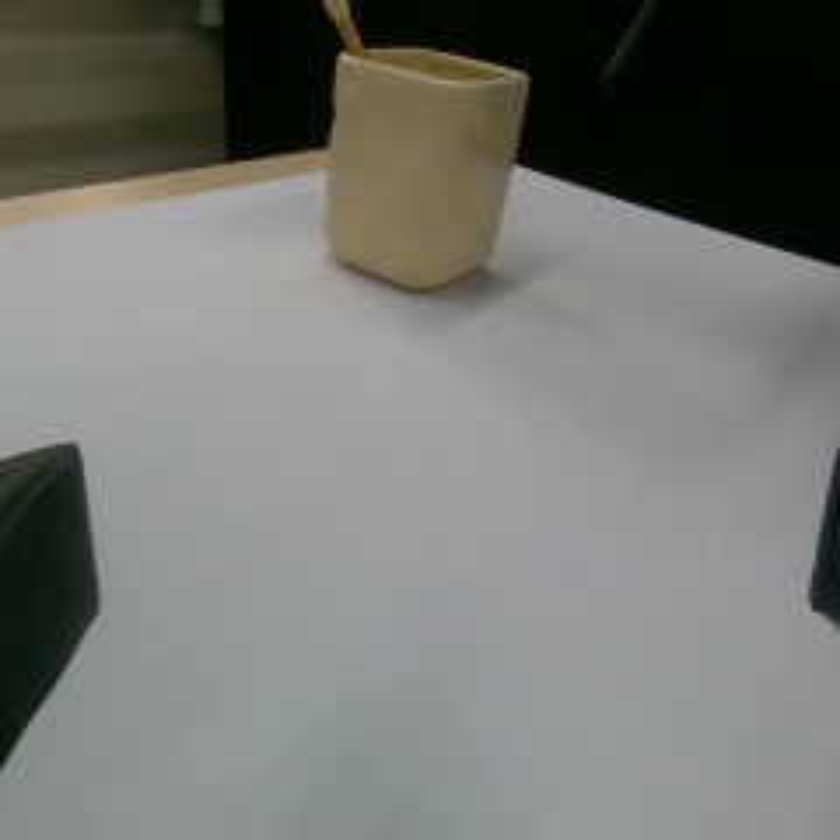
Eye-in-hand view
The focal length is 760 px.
In this picture, how far from the camera is the beige square cup at [425, 127]? Answer: 36.4 centimetres
What's the grasp width for the beige square cup at [425, 127]? Answer: 9.5 centimetres
